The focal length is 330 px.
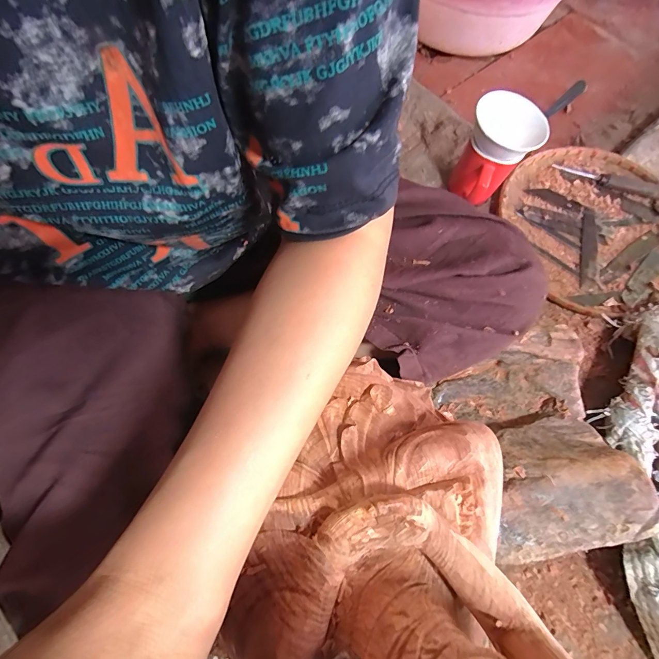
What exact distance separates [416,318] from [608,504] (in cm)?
23.6

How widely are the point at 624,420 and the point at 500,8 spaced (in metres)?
0.73

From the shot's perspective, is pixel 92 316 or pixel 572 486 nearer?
pixel 92 316

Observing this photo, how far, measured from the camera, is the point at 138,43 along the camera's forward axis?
14.9cm

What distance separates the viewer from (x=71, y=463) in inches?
7.47

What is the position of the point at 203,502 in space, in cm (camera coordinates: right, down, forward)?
(-5.0, 6.9, 13.3)

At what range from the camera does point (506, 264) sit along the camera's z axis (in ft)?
0.88

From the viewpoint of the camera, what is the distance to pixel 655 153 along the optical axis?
603 millimetres

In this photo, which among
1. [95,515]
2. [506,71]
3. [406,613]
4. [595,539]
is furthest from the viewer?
[506,71]

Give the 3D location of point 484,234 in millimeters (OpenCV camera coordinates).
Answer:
(132, -80, 283)

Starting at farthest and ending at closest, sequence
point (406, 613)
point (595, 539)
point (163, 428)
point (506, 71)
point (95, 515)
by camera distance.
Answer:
1. point (506, 71)
2. point (595, 539)
3. point (163, 428)
4. point (95, 515)
5. point (406, 613)

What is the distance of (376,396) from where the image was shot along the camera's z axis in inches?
10.22

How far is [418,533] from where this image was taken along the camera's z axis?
18.3cm

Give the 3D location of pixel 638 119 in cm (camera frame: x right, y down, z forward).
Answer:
(63.2, -43.0, 68.3)

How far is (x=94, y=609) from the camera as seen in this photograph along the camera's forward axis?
110 millimetres

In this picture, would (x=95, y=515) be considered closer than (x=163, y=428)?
Yes

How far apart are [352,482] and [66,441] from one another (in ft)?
0.56

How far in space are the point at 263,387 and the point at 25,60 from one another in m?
0.19

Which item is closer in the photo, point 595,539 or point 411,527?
point 411,527

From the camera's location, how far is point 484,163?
1.495ft

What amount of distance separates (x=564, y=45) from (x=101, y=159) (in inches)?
40.91

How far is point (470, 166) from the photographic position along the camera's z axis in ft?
1.59

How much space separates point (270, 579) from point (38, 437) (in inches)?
6.29
